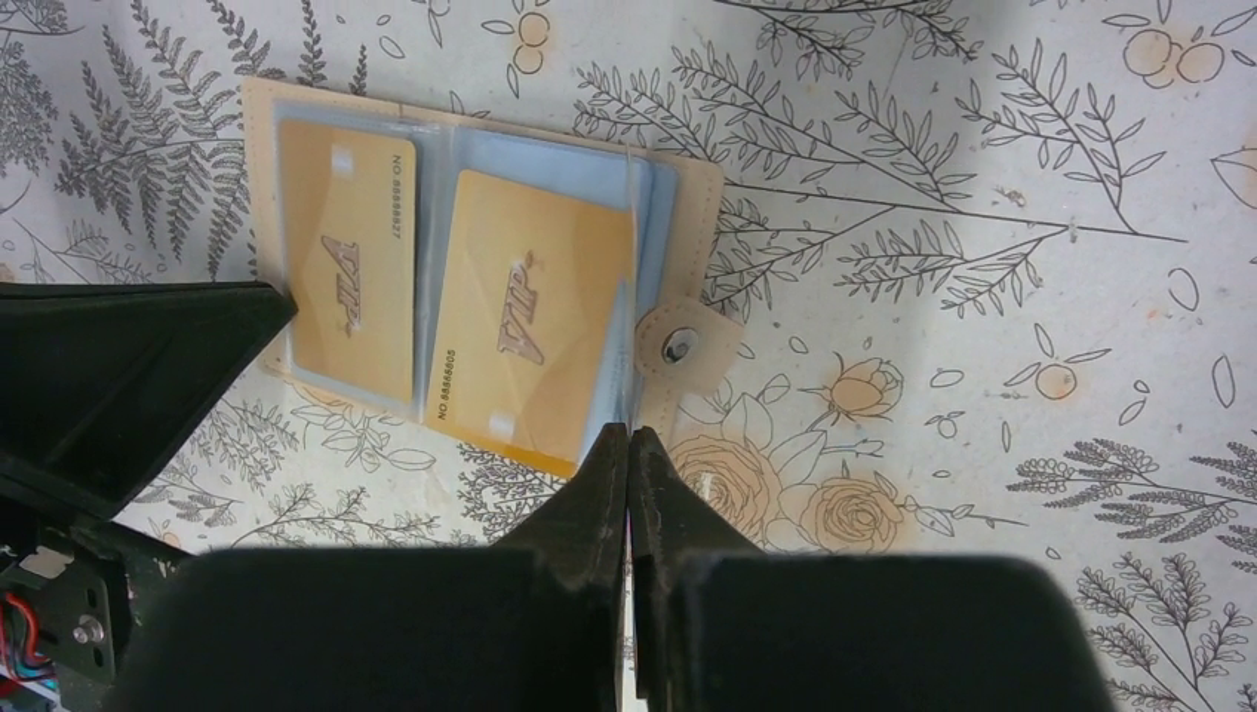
the gold card at pixel (347,169) long side = 8.5 centimeters
